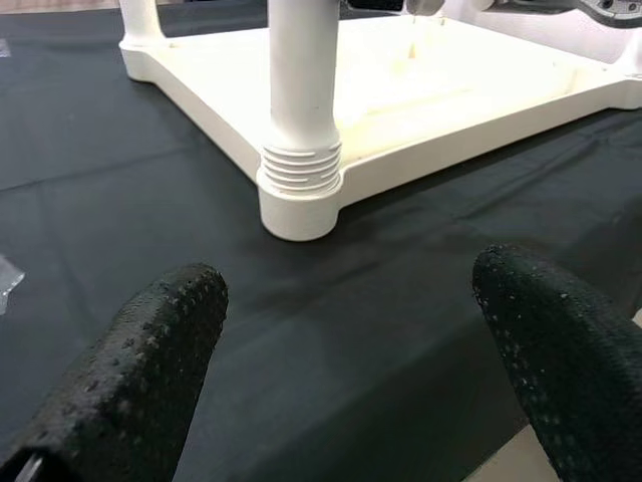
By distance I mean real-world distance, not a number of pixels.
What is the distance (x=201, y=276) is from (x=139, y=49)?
0.42m

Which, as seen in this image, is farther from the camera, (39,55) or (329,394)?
(39,55)

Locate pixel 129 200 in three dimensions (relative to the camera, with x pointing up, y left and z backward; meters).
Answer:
(0.028, 0.131, -0.273)

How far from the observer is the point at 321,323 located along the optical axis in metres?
0.21

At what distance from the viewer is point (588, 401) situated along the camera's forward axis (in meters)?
0.06

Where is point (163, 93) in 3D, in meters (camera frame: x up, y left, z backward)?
(0.151, 0.165, -0.414)

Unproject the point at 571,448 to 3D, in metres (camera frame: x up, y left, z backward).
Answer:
(-0.034, -0.041, -0.067)

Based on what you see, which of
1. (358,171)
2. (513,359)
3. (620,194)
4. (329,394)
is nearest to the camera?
(513,359)

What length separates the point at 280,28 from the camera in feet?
0.63

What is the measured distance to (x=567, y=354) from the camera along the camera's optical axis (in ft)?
0.23

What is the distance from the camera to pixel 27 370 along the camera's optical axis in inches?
6.92

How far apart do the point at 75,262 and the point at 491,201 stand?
27.8 cm

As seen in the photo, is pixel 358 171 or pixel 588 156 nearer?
pixel 358 171

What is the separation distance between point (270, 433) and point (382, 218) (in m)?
0.16

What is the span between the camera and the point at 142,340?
0.07 metres

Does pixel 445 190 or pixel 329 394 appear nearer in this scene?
pixel 329 394

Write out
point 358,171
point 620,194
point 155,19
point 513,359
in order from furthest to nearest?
point 155,19, point 620,194, point 358,171, point 513,359

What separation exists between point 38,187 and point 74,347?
0.15 meters

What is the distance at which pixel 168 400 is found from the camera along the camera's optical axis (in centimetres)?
6.8

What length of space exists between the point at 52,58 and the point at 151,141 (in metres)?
0.25

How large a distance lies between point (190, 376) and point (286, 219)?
169 mm

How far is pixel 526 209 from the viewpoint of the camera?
30.1 centimetres

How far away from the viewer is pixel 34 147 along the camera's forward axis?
31.6 cm
